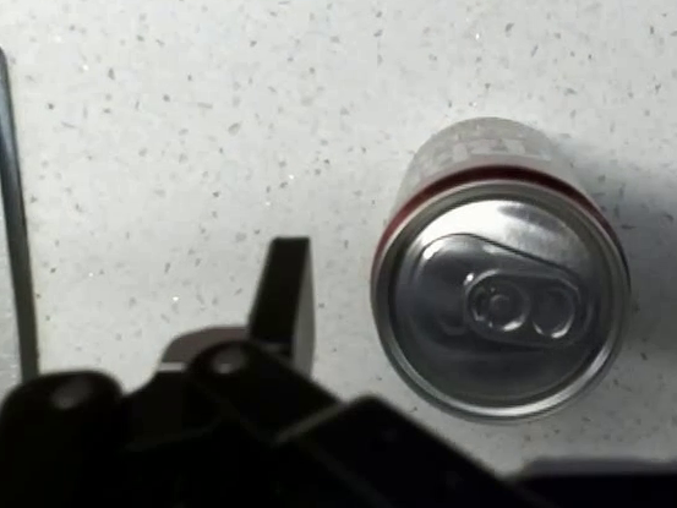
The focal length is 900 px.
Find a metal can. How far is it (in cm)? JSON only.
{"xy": [500, 265], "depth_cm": 18.8}
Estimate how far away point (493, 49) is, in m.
0.28
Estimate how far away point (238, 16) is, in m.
0.28
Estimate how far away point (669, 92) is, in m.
0.28
